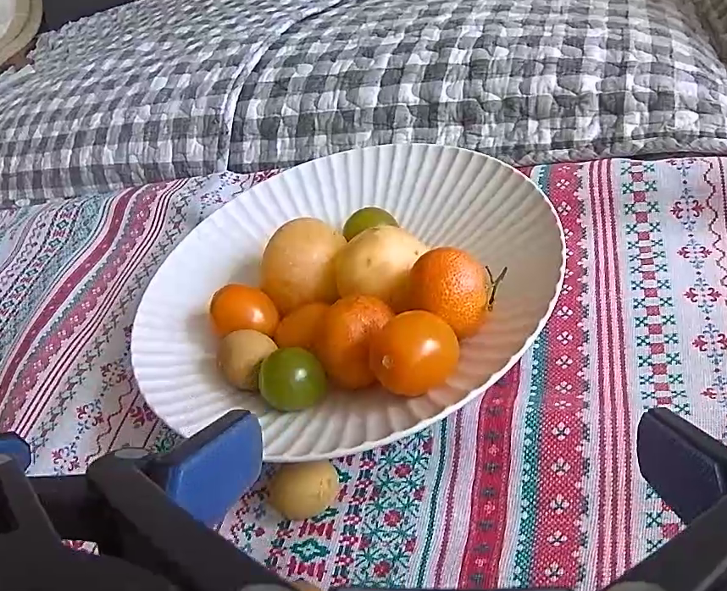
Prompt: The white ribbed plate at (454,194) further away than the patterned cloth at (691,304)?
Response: yes

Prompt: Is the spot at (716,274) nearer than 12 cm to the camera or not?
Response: no

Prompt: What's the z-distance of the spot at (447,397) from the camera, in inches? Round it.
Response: 9 in

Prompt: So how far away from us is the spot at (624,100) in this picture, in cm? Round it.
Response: 34 cm

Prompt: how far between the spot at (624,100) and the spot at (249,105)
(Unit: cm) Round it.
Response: 27 cm

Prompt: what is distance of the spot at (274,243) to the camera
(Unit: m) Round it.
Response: 0.30 m

